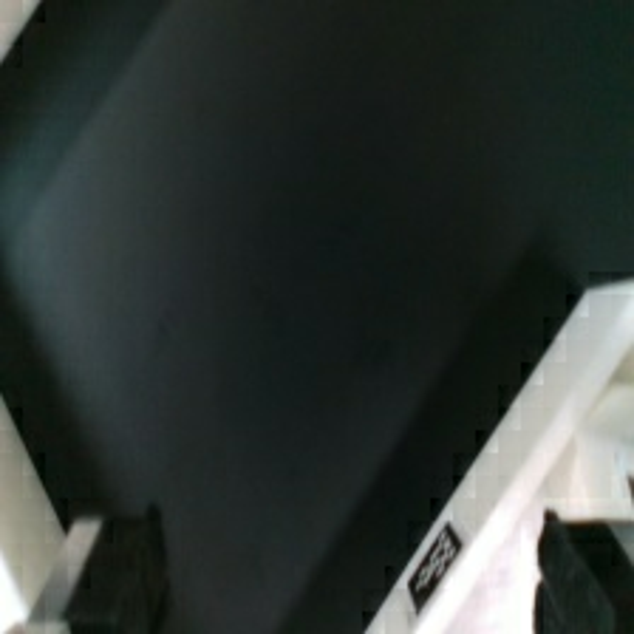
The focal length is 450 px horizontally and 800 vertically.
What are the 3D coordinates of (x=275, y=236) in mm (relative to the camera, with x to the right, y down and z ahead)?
(-18, -17, 173)

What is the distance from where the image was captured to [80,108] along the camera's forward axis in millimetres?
176

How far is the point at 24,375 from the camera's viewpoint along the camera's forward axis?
17.4cm

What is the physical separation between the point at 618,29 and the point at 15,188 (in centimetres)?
23.8

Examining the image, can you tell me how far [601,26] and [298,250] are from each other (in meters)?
0.13

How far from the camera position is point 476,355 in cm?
17.0

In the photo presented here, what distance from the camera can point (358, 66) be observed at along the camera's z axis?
175mm

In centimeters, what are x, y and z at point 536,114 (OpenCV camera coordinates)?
(8.3, -4.3, 17.3)

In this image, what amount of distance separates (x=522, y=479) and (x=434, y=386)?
0.04m

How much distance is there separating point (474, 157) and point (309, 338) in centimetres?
7.4

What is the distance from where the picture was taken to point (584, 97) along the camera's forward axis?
6.81 inches

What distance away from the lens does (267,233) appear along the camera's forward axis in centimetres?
17.3

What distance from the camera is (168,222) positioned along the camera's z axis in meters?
0.17

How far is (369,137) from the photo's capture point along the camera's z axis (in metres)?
0.17

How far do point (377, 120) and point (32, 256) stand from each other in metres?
0.14

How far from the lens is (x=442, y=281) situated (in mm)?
171

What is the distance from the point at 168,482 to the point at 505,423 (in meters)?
0.13

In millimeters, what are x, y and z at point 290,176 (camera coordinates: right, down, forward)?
(-12, -30, 174)
